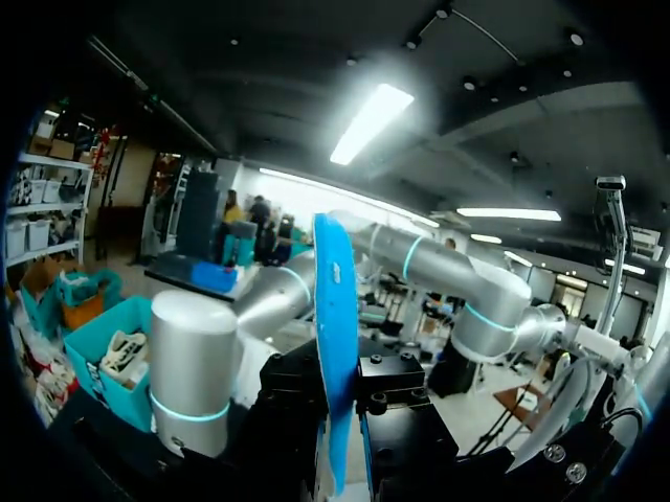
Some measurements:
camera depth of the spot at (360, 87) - 201 centimetres
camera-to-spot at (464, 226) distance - 526 centimetres
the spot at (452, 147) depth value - 253 centimetres
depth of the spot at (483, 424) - 133 centimetres
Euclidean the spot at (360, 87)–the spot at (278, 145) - 318 centimetres
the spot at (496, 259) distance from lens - 555 centimetres
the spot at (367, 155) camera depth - 401 centimetres
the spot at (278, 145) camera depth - 458 centimetres
